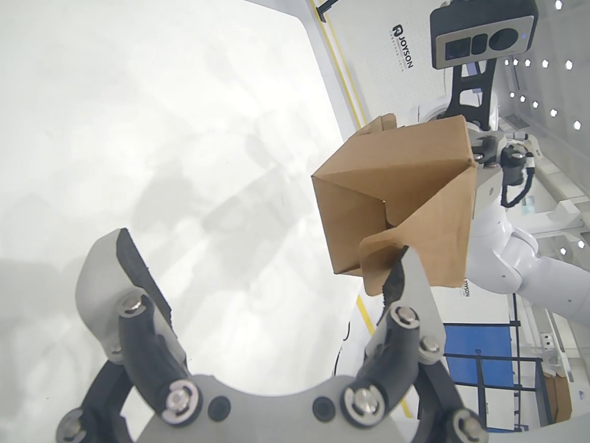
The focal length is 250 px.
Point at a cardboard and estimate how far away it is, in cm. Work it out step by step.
Position in the image: (393, 187)
Endpoints: (319, 211), (473, 195)
Size in the image = √((473 - 319)² + (211 - 195)²) = 155 px
Real size ≈ 8.1 cm
Distance = focal length × real size / size in the image = 250 × 8.1 / 155 = 13.1 cm
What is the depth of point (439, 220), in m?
0.119
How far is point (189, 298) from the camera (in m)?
0.229
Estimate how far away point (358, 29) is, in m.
2.330
